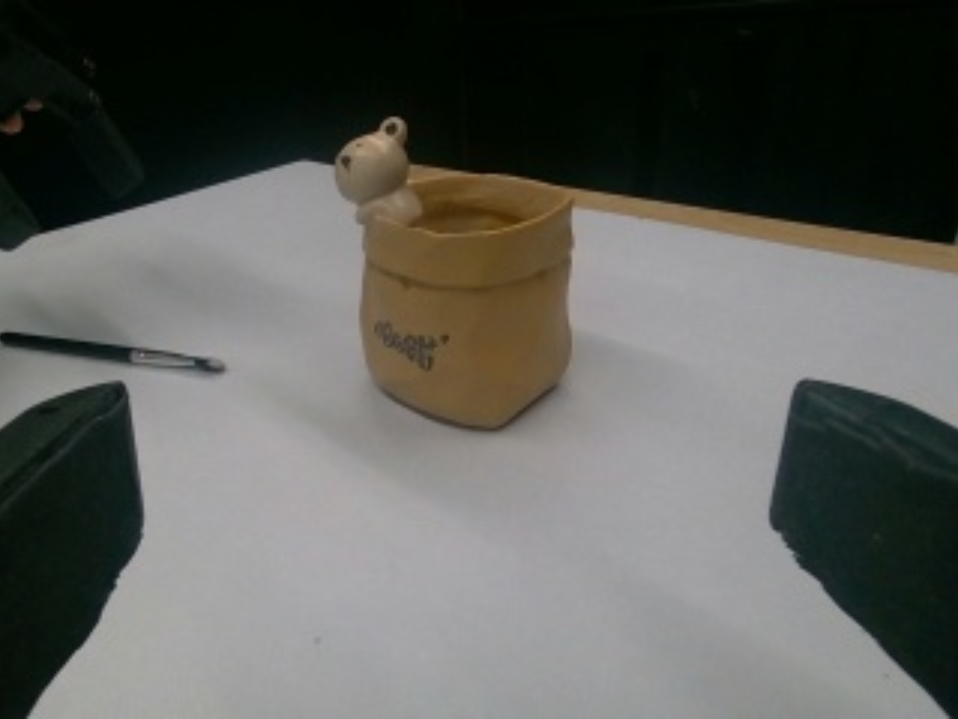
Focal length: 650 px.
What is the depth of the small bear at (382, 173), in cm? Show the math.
Physical span ≈ 2.7 cm
Edges: (336, 182), (409, 168)
Span in the image = √((409 − 336)² + (182 − 168)²) = 74 px
Distance = focal length × physical span / span in the image = 650 × 2.7 / 74 = 23.7 cm
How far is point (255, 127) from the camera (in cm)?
106.5
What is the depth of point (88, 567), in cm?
7.9
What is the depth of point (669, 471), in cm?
21.4
